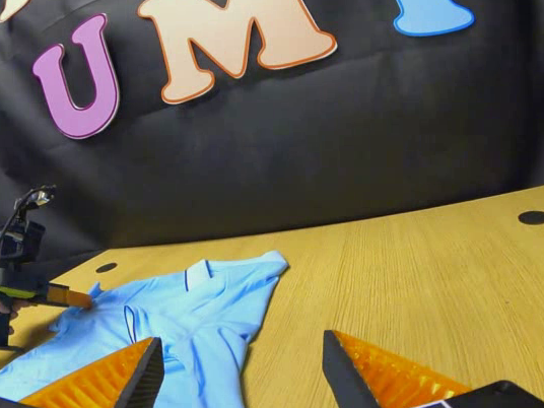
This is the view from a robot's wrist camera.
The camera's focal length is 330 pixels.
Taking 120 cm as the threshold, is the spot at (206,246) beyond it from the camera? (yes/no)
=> no
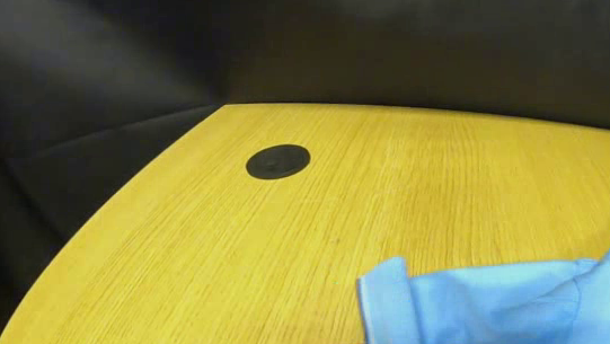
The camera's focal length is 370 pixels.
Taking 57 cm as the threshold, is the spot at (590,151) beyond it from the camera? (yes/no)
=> no
